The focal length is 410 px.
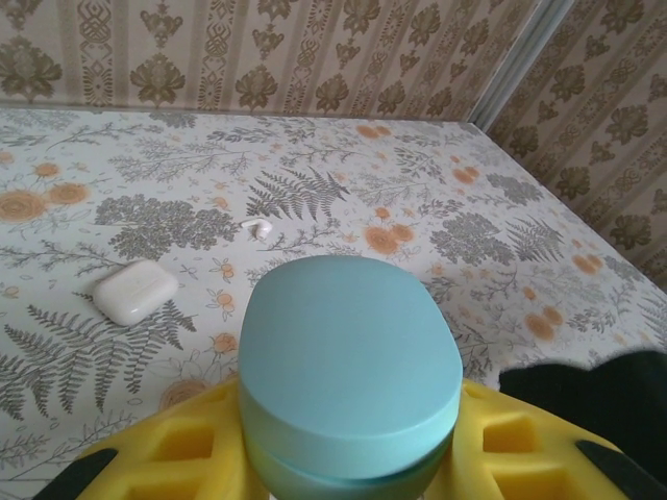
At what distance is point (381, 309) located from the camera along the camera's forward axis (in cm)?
7.8

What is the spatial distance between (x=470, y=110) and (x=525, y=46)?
166 millimetres

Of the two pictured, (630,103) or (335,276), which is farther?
(630,103)

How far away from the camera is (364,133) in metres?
0.685

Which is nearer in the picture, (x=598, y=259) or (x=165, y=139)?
(x=165, y=139)

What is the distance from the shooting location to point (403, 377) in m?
0.064

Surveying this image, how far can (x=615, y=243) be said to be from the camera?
2.538 ft

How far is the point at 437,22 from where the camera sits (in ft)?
2.288

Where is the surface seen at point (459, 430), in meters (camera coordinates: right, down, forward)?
(0.020, 0.029, 0.065)

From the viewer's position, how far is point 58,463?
24.3 centimetres

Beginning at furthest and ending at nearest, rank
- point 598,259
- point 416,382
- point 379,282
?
point 598,259, point 379,282, point 416,382

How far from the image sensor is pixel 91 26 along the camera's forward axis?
45.3 cm

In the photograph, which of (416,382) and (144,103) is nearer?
(416,382)

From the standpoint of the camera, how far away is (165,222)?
0.401 metres

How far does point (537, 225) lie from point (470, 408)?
684 mm

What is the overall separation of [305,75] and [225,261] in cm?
38.7

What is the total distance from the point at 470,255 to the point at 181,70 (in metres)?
0.460

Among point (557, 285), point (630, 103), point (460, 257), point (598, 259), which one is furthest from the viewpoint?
point (630, 103)

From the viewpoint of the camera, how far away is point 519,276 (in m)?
0.553

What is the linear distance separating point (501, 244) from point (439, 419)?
1.911 feet

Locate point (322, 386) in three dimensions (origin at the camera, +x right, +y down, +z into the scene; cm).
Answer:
(-0.2, 2.0, 6.1)

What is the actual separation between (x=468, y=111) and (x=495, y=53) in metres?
0.137

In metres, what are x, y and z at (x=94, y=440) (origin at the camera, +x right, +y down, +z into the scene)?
(-0.155, 0.121, 0.257)
